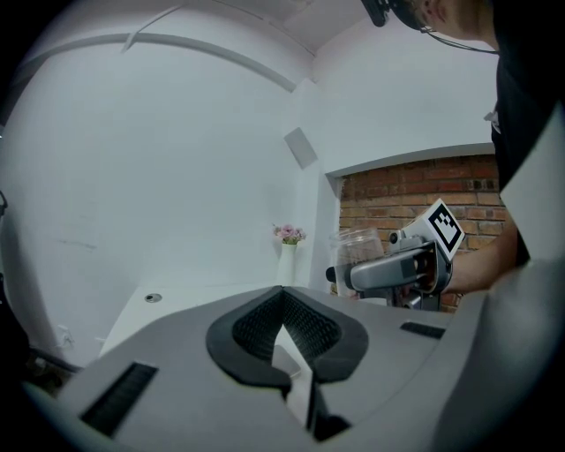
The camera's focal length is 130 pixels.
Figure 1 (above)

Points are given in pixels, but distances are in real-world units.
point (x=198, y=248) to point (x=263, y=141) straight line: 25.2 inches
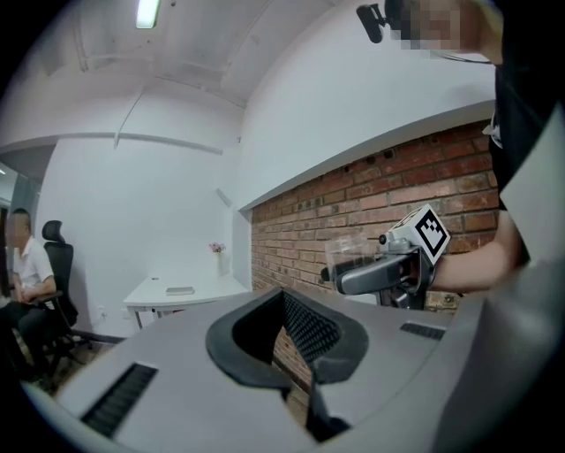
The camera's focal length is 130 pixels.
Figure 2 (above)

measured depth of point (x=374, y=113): 12.5 inches
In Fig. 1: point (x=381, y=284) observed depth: 4.0 inches
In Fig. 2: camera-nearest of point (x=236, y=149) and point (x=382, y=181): Point (x=382, y=181)
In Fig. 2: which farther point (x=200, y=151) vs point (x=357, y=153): Point (x=200, y=151)
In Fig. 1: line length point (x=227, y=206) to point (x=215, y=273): 12.2 inches
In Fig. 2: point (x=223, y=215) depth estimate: 53.6 inches
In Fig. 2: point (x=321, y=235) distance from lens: 25.8 inches
